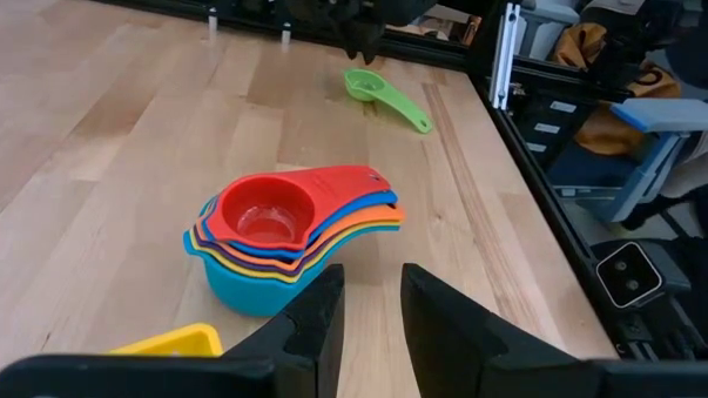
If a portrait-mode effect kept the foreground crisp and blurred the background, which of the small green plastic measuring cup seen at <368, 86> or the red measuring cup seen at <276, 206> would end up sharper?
The red measuring cup.
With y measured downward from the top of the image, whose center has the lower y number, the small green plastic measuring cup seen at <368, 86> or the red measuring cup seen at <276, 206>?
The small green plastic measuring cup.
